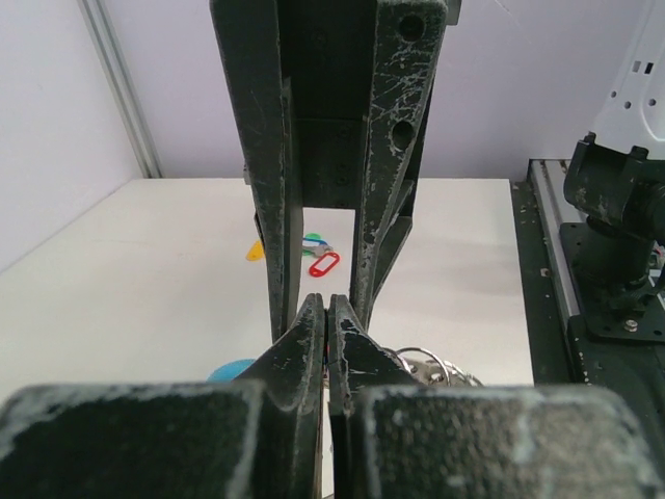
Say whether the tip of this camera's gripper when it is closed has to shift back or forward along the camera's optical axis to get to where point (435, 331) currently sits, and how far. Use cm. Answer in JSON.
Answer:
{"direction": "forward", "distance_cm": 29.4}

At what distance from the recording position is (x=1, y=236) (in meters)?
0.635

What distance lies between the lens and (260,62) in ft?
0.472

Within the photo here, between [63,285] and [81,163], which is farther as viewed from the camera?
[81,163]

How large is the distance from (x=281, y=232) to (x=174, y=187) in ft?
2.417

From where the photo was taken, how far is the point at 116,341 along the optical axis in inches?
19.16

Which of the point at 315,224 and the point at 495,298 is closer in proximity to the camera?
the point at 495,298

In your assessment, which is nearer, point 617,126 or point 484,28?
point 617,126

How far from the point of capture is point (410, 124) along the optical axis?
0.148 metres

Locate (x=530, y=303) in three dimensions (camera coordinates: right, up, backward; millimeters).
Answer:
(208, -56, -468)

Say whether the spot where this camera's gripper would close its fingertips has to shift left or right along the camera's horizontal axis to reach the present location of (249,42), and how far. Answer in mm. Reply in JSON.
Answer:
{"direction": "left", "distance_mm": 24}

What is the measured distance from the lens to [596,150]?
39.3 cm

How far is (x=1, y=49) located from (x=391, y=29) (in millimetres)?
727

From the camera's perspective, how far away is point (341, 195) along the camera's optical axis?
0.199 metres

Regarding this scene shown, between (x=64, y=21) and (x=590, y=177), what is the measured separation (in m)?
0.807

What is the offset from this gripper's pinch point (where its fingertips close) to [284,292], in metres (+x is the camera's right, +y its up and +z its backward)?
(-0.015, 0.004, -0.007)

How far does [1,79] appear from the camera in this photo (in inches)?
24.88

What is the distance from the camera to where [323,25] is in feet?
0.486

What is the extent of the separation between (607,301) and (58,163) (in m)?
0.790

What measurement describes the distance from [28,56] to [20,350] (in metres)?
0.453

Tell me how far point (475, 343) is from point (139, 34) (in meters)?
0.760

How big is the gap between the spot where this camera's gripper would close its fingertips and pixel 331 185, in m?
0.065

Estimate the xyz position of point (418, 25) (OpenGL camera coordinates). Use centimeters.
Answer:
(2.6, 6.8, -13.6)

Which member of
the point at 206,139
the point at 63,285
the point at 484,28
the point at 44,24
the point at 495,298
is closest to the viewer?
the point at 495,298

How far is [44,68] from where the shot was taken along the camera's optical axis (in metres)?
0.695

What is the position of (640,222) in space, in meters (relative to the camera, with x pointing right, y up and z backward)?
(0.263, 0.023, -0.378)

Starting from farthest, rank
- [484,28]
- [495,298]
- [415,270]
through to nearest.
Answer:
[484,28] > [415,270] > [495,298]
